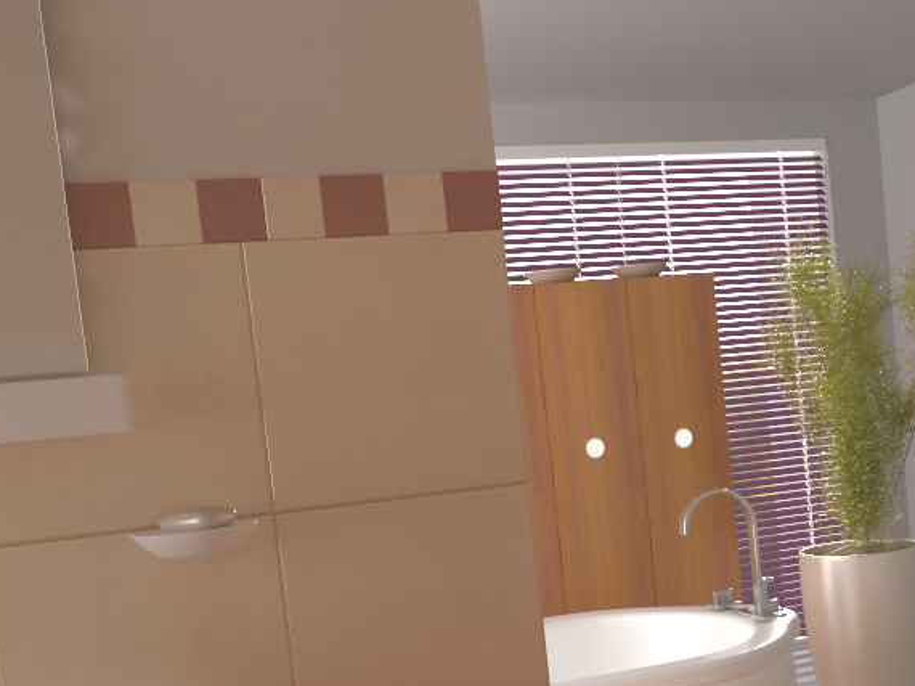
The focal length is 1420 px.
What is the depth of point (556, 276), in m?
4.111
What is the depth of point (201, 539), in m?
1.328
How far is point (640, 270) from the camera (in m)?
4.216
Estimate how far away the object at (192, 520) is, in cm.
134.2
